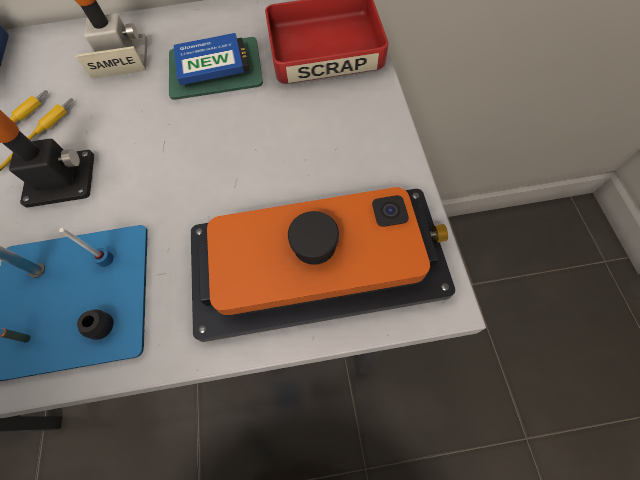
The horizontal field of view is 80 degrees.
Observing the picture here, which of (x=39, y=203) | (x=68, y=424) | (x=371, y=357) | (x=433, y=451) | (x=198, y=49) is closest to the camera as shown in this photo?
(x=39, y=203)

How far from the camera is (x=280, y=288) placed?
11.16 inches

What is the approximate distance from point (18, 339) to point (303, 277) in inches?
9.14

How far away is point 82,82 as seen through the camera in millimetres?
439

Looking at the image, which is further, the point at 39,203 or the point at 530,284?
the point at 530,284

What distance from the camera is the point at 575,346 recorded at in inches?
40.03

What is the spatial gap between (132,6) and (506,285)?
1081 mm

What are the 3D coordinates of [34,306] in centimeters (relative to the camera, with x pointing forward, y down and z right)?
(32.1, 5.6, -24.2)

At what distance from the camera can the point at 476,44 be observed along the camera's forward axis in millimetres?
636

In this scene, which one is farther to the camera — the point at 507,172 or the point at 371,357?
the point at 507,172

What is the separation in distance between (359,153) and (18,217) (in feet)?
1.104

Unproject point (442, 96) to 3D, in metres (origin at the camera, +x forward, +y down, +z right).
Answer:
(0.732, -0.278, 0.237)

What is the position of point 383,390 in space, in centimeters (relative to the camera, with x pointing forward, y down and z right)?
(99.0, 39.4, 16.6)

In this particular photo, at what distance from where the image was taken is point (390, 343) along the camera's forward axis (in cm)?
30.1

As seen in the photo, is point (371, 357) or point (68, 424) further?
point (68, 424)

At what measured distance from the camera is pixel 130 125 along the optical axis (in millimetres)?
408

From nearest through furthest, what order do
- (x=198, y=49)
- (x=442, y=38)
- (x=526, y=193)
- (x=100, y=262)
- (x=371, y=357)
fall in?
1. (x=100, y=262)
2. (x=198, y=49)
3. (x=442, y=38)
4. (x=371, y=357)
5. (x=526, y=193)

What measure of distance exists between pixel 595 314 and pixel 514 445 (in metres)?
0.432

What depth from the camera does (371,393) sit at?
38.91 inches

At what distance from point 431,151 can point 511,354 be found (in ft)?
1.925

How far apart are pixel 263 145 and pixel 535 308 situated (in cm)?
99.0

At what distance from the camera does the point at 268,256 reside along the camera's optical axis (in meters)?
0.295

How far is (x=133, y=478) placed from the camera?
3.046 feet
